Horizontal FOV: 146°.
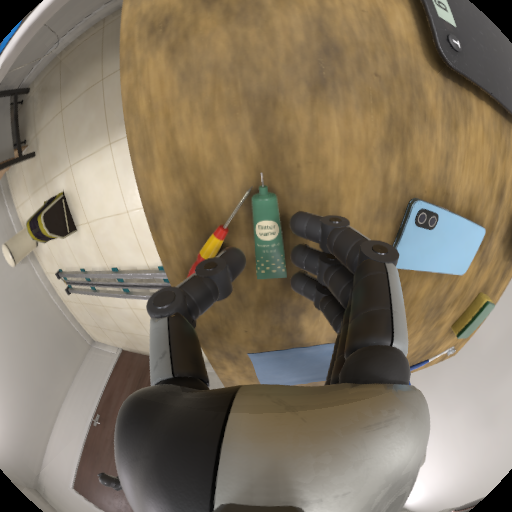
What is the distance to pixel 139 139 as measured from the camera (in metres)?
0.121

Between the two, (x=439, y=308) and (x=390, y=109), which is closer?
(x=390, y=109)

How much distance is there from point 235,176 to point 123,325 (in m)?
2.098

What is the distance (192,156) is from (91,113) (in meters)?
1.206

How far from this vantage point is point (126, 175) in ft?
2.761

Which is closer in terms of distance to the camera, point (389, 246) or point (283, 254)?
point (389, 246)

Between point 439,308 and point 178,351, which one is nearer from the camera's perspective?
point 178,351

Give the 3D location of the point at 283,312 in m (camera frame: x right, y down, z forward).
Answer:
(0.030, 0.062, 0.215)

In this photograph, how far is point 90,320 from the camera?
5.510 feet

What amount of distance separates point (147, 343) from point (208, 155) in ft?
7.150

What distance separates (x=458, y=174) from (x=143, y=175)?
0.292 metres

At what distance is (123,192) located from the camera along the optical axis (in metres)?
0.893

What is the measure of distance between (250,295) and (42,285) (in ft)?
8.645

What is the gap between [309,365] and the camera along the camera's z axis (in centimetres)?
28.6

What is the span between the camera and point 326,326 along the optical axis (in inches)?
8.95

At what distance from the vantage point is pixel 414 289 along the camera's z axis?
191mm

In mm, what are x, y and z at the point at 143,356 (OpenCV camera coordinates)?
(-1308, 1168, 1875)

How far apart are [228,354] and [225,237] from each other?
0.196m

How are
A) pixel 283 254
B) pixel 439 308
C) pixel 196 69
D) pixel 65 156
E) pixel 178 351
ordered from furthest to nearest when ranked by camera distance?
pixel 65 156, pixel 439 308, pixel 283 254, pixel 196 69, pixel 178 351

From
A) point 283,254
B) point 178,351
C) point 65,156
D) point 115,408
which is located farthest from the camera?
point 115,408

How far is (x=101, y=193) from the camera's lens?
892 mm

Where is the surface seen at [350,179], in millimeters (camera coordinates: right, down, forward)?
(72, -58, 133)

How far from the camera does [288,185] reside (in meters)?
0.140
